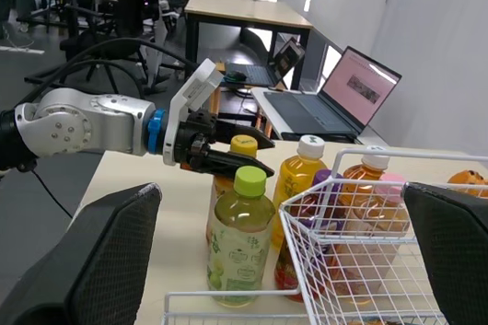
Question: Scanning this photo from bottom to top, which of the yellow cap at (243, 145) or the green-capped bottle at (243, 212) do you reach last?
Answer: The yellow cap

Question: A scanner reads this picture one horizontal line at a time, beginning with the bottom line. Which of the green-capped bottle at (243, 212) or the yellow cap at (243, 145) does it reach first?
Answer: The green-capped bottle

